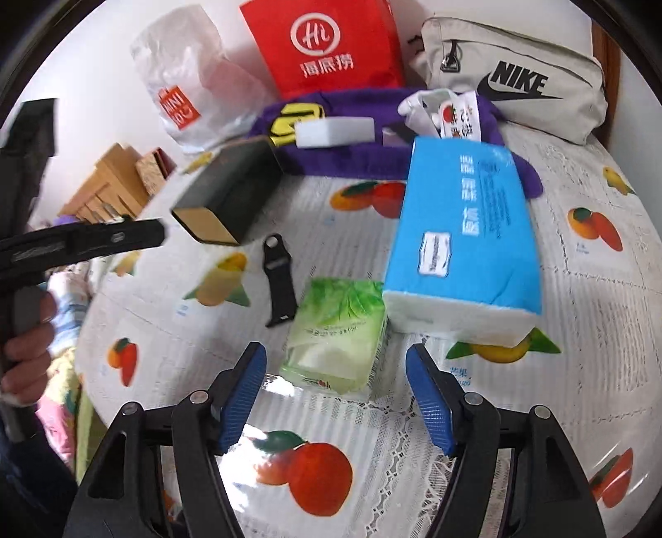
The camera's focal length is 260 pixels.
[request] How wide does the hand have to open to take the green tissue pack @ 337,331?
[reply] 56 millimetres.
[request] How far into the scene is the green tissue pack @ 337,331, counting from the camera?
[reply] 149 millimetres.
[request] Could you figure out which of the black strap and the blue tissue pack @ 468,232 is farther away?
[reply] The black strap.
